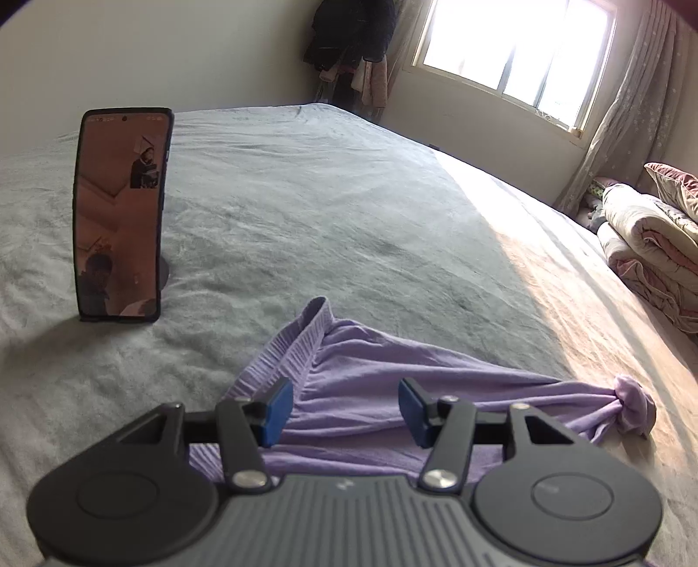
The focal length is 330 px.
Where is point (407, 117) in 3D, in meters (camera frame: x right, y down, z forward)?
(0.488, -1.450, 2.168)

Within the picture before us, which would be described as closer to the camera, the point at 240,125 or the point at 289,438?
the point at 289,438

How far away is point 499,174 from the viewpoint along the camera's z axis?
2088 millimetres

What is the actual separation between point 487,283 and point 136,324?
1.372 ft

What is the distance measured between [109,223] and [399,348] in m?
0.244

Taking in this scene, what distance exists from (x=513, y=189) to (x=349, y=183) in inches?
37.26

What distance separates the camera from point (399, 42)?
1.825 meters

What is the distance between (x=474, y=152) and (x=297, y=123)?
1.649 metres

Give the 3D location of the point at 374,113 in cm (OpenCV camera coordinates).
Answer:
(22.9, -147.5, 216.2)

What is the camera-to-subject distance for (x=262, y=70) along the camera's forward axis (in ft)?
5.365

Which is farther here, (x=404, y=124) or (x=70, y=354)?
(x=404, y=124)

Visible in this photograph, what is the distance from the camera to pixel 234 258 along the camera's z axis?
30.5 centimetres

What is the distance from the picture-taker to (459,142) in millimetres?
2101

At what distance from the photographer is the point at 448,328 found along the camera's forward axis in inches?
12.43

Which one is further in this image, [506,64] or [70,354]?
[506,64]

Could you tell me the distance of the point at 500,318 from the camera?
0.360 meters

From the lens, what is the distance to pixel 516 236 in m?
0.643

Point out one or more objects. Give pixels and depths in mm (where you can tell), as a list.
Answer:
- phone (119, 214): 188 mm
- window (518, 57)
- waistband (287, 349): 226 mm
